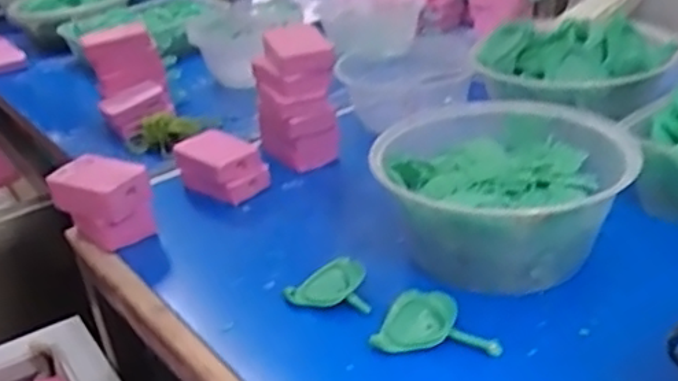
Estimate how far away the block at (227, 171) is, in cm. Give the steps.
Opposite edges: (173, 148), (269, 184)
Physical size ≈ 8.9 cm
Size in the image = sqrt((269 - 173)^2 + (184 - 148)^2) = 103 px
Focal length ≈ 780 px
Distance = focal length * physical size / size in the image = 780 * 8.9 / 103 = 67.4 cm
